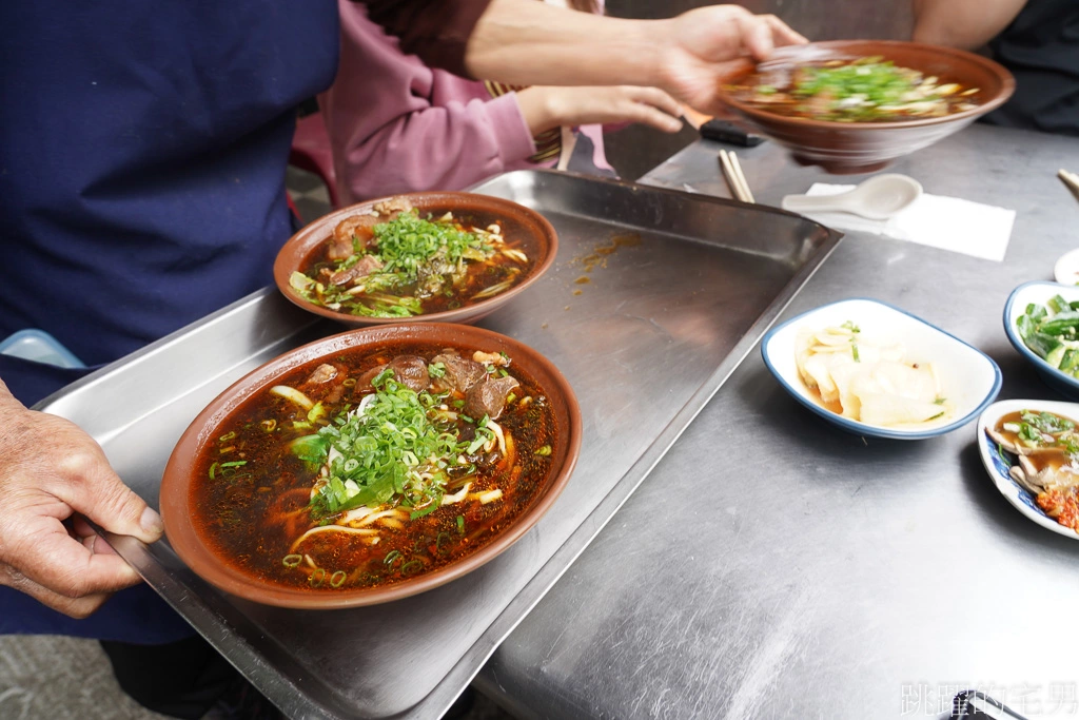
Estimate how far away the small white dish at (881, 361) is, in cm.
59.2
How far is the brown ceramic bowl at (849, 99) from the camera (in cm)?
62.5
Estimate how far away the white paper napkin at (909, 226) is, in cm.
80.9
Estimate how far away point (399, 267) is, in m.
0.748
